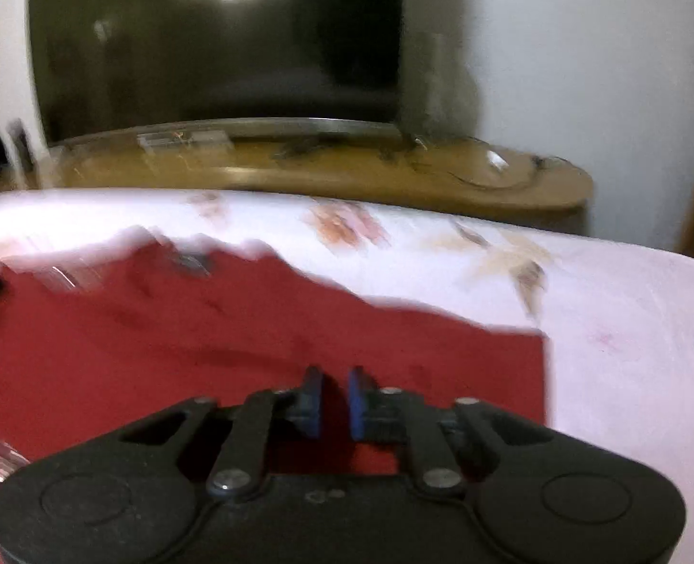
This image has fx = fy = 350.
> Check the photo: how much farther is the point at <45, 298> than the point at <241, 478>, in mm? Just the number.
132
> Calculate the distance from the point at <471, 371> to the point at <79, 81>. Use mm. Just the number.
1133
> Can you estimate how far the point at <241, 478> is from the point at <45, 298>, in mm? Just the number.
238
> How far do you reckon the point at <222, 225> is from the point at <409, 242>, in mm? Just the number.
160
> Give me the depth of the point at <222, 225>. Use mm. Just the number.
294
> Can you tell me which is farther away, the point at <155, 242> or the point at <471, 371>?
point at <155, 242>
